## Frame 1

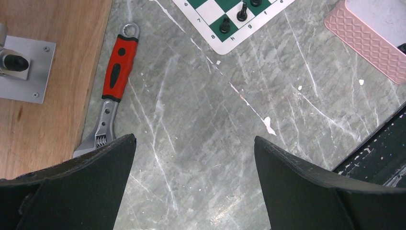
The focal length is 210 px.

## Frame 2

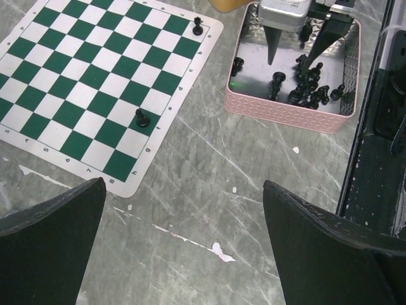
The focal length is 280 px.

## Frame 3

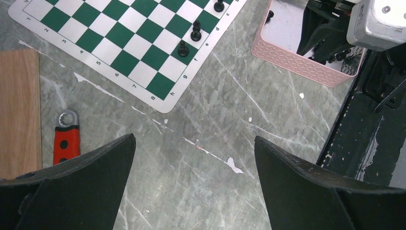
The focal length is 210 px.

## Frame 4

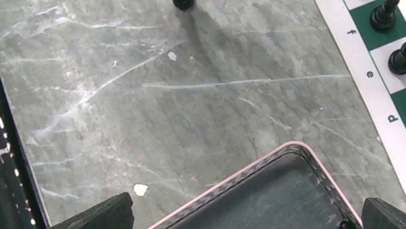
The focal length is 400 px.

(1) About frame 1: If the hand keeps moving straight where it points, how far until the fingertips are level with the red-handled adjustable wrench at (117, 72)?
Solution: 17.8 cm.
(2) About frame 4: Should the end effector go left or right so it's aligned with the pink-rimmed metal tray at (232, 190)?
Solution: Left.
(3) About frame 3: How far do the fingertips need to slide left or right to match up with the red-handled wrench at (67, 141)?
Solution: 20.2 cm to the left.
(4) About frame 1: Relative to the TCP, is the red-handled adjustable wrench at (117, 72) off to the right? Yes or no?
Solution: No.
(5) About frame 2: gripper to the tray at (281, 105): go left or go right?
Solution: Right.
